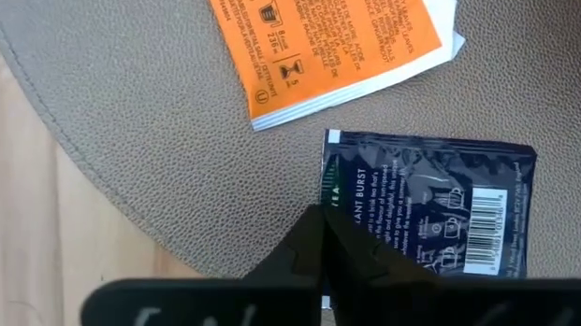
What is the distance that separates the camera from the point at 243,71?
0.333 ft

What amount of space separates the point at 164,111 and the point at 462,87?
0.11 m

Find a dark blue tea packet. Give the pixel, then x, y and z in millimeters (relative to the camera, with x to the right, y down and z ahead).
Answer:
(433, 203), at (51, 14, 106)

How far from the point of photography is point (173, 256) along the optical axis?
0.10 meters

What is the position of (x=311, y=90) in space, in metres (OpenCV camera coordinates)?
(0.007, -0.025, 0.104)

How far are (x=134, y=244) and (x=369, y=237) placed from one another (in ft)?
0.26

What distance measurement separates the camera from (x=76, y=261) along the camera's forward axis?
0.10 m

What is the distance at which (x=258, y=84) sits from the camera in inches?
4.03

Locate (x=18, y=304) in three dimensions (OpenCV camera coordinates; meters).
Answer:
(-0.091, 0.047, 0.101)

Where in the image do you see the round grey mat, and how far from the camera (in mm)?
(135, 120), 103 mm

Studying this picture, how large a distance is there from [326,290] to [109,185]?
80 mm

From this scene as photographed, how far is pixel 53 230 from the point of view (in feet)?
0.33

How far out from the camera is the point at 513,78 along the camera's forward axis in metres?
0.11

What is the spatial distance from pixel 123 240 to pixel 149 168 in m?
0.03

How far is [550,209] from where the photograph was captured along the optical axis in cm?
11.3

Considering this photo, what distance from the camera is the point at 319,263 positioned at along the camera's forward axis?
0.213 feet

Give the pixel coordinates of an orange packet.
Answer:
(330, 44)
